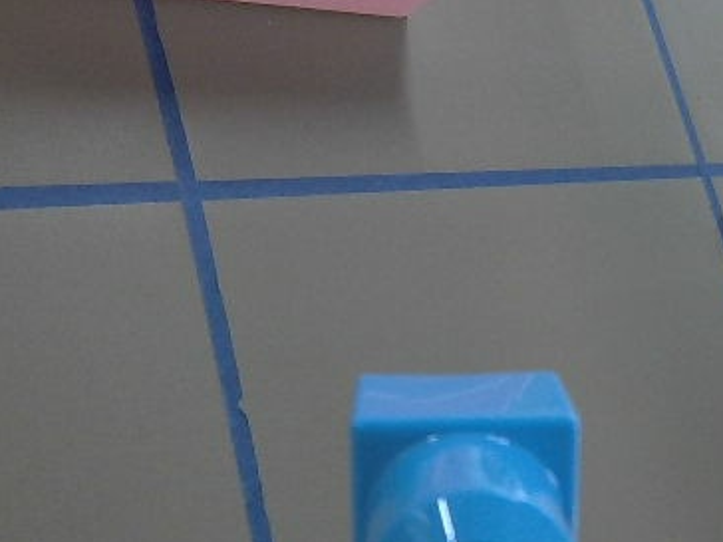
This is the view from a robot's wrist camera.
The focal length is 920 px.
Operator: From this vantage point, how far off is the surface at x=197, y=251? Report lengths in centimetres.
Robot: 43 centimeters.
Operator: How far is the surface at x=94, y=372 from me, looking through this camera? Report lengths in centimetres.
Robot: 39 centimeters.
Operator: From the surface at x=94, y=372, how far is the surface at x=132, y=189? Report lengths in centimetres.
Robot: 9 centimeters.
Operator: What depth does the camera see the surface at x=688, y=179 at? Report lengths in centimetres.
Robot: 64 centimeters.
Operator: Tell me how far into the scene the surface at x=616, y=352 sits, measured from the camera. Report lengths in centimetres.
Robot: 55 centimeters.
Operator: how about the surface at x=159, y=366, is it farther than 72 centimeters from the camera
True or false?
Robot: False.
Operator: Measured from the camera, is the surface at x=132, y=189 farther than the surface at x=402, y=112? True or false?
Robot: False.
